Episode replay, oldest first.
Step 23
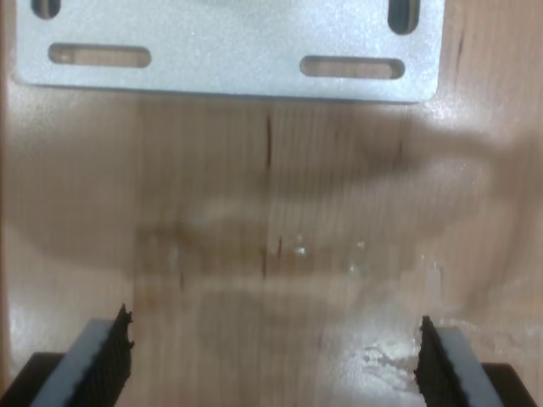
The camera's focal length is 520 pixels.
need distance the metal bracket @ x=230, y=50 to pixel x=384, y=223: approximately 0.070 meters
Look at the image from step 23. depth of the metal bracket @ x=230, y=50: approximately 0.150 meters
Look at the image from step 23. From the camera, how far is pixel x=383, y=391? approximately 0.171 meters
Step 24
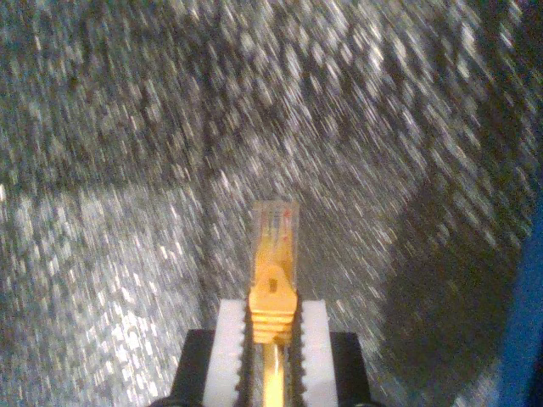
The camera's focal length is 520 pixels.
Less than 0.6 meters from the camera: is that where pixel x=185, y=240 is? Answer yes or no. yes
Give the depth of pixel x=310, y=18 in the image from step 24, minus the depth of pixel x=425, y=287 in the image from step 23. 0.042 meters
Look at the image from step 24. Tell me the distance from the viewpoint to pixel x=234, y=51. approximately 0.205 meters
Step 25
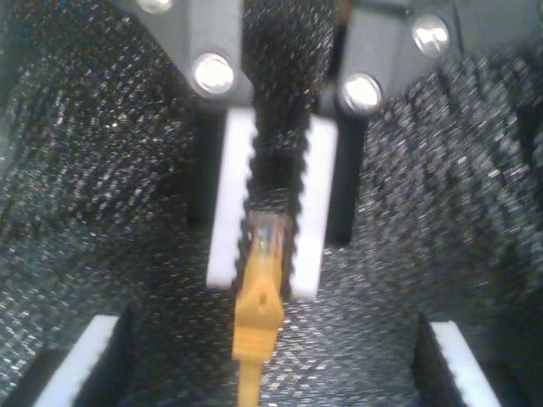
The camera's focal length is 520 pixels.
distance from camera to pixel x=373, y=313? approximately 0.423 meters
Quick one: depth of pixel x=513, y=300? approximately 0.428 meters
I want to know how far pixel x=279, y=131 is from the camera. approximately 0.434 meters
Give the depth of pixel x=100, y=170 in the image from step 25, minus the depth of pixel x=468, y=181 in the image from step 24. 0.161 meters
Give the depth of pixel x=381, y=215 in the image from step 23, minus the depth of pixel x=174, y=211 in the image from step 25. -0.264 meters
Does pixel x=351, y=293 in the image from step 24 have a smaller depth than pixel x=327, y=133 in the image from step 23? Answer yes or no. no
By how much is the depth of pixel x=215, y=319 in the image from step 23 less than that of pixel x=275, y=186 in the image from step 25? 0.264 meters
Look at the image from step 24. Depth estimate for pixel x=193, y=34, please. approximately 0.199 meters
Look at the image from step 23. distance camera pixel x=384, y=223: approximately 0.162 meters
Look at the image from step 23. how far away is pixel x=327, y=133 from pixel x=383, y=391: approximately 0.087 meters
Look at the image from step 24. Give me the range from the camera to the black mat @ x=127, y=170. approximately 0.212 meters
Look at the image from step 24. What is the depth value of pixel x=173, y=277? approximately 0.238 meters
